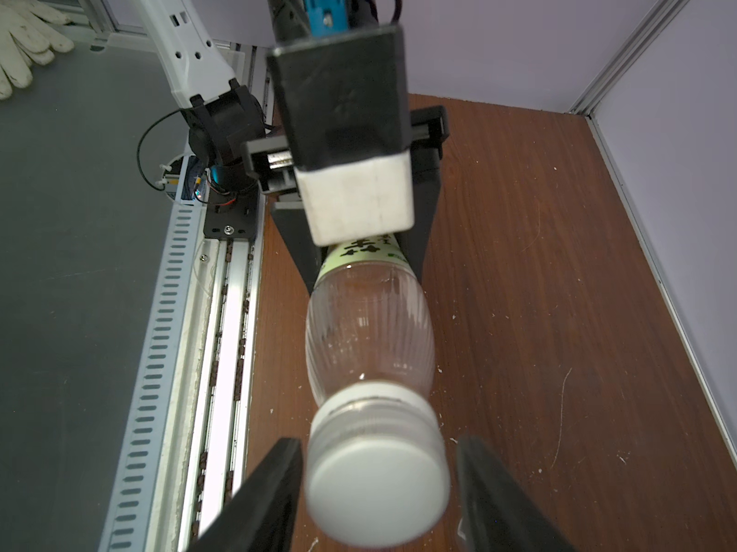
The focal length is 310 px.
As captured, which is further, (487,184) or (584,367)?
(487,184)

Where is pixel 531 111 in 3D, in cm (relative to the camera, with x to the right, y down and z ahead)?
(39.3, -37.1, 75.2)

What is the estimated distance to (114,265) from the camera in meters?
0.41

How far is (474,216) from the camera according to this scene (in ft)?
1.90

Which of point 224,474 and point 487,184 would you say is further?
point 487,184

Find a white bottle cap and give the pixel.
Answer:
(377, 482)

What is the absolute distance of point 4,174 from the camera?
427 millimetres

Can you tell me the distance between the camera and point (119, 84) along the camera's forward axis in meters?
0.53

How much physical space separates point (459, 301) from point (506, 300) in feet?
0.28

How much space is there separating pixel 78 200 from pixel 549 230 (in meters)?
0.78

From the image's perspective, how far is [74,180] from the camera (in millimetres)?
444

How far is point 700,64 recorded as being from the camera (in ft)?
1.74

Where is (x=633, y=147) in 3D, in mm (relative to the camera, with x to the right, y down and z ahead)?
(540, -244, 635)

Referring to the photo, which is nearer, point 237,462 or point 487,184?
point 237,462

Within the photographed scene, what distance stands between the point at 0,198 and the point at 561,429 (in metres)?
0.83

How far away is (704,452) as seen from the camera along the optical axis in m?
0.48

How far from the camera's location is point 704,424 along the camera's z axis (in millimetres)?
500

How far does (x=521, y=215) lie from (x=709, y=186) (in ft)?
0.92
